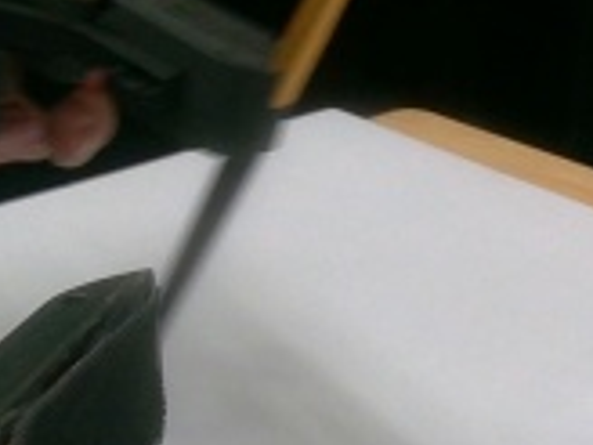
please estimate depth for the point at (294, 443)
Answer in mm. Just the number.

337

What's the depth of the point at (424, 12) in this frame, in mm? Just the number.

1603

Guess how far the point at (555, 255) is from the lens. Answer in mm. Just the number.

466

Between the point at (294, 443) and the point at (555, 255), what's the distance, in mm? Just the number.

218

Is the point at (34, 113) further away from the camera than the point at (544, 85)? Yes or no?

No

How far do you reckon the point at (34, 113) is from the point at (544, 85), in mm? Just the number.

1533

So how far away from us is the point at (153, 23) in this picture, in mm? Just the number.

175

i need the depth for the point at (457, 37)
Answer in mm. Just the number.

1593

